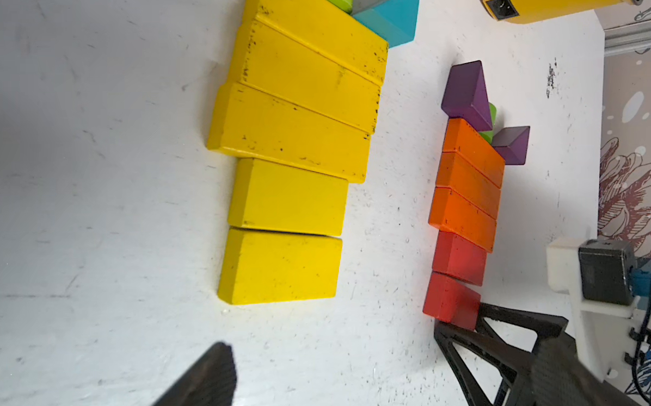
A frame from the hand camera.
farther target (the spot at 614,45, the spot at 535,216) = spot at 614,45
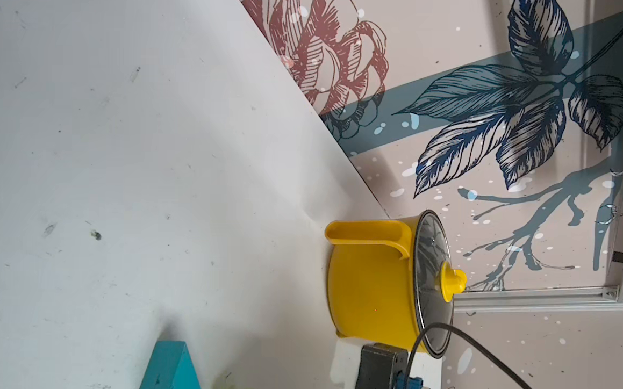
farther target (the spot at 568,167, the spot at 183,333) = spot at 568,167
